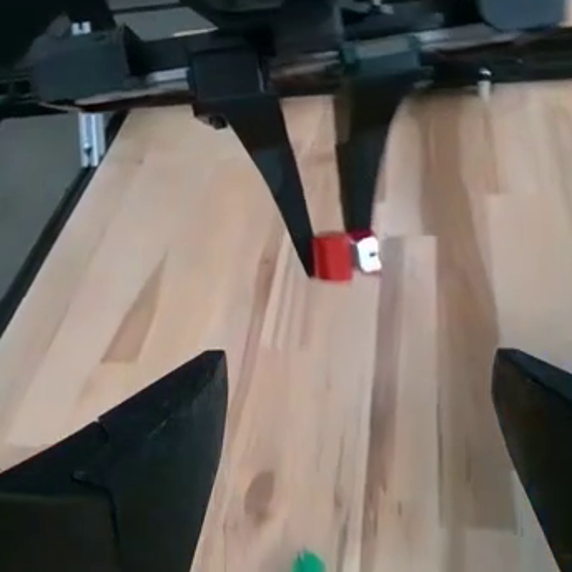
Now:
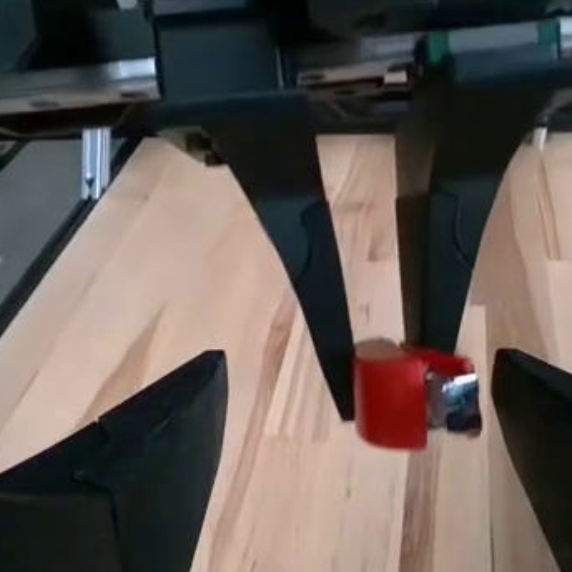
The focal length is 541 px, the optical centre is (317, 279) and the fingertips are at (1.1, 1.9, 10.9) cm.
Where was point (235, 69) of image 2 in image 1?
[235, 79]
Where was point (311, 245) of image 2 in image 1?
[284, 175]
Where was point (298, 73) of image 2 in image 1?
[271, 74]
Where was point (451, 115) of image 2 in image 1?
[358, 95]
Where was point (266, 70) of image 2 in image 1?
[253, 78]
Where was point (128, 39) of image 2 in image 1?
[170, 58]
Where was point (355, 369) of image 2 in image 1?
[313, 244]
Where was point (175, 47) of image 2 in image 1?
[201, 67]
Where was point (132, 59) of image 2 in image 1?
[168, 70]
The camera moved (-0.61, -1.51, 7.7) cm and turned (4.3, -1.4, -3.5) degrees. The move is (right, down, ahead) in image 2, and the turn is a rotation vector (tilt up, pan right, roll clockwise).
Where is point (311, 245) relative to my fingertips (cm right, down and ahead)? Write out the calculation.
Same point in image 1: (284, 175)
Lens distortion: small
Corrected for the turn = (284, 175) rotated by (-4.3, 1.4, 3.5) degrees = (303, 215)
Disparity in y = 215 - 245 = -30 px
Pixels from centre = 215 - 279 = -64 px
Depth = (focal length × move down - pixels from centre × move ahead) / disparity = (541 × (-1.51) - (-64) × 7.7) / (-30) = (-816.91 - (-492.8)) / (-30) = -324.11 / (-30) = 10.8 cm
Right of the camera = (x - centre x) × depth / focal length = (311 - 317) × 10.8 / 541 = -0.1 cm
Down from the camera = (y - centre y) × depth / focal length = (245 - 279) × 10.8 / 541 = -0.7 cm
From the fingertips = (right, down, depth) - fingertips = (-0.1, -0.7, 10.8) - (1.1, 1.9, 10.9) = (-1.2, -2.6, -0.1) cm
Would the fingertips close on that exact spot? no
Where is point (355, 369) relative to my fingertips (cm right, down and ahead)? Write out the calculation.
Same point in image 1: (313, 244)
Lens distortion: small
Corrected for the turn = (313, 244) rotated by (-4.3, 1.4, 3.5) degrees = (327, 285)
Disparity in y = 285 - 369 = -84 px
Pixels from centre = 285 - 279 = 6 px
Depth = (focal length × move down - pixels from centre × move ahead) / disparity = (541 × (-1.51) - 6 × 7.7) / (-84) = (-816.91 - 46.2) / (-84) = -863.11 / (-84) = 10.3 cm
Right of the camera = (x - centre x) × depth / focal length = (355 - 317) × 10.3 / 541 = 0.7 cm
Down from the camera = (y - centre y) × depth / focal length = (369 - 279) × 10.3 / 541 = 1.7 cm
From the fingertips = (right, down, depth) - fingertips = (0.7, 1.7, 10.3) - (1.1, 1.9, 10.9) = (-0.4, -0.2, -0.6) cm
Would the fingertips close on that exact spot? yes
